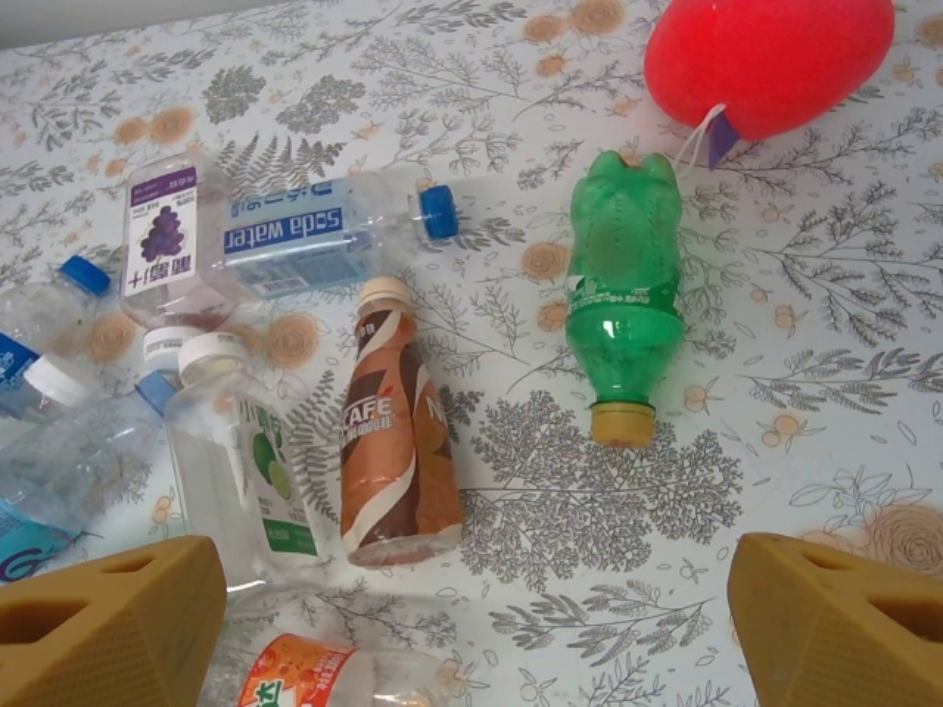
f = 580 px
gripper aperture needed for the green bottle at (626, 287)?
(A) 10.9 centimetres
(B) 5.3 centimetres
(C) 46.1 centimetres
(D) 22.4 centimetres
B
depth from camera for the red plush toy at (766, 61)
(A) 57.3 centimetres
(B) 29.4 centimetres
B
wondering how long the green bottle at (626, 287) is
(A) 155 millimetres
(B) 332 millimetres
A
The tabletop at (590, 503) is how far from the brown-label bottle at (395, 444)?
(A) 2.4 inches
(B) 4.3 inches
B
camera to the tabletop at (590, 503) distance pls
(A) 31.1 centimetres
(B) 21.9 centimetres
A
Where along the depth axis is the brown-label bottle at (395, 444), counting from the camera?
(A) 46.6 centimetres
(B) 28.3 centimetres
B
